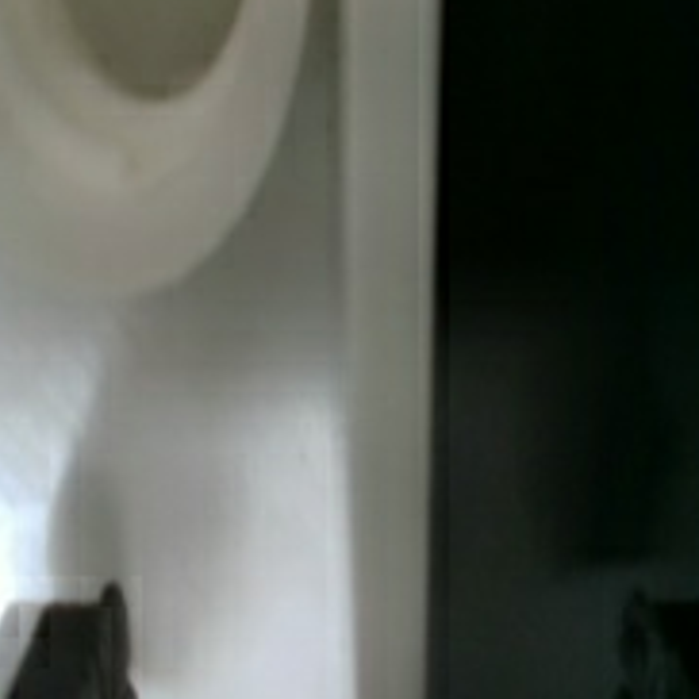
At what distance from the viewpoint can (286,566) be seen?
0.360 ft

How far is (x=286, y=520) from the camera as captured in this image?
0.11m

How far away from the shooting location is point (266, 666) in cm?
11.4

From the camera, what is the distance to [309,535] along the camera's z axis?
108 millimetres

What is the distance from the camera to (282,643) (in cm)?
11.3

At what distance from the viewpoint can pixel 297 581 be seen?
0.361ft

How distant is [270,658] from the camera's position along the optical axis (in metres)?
0.11
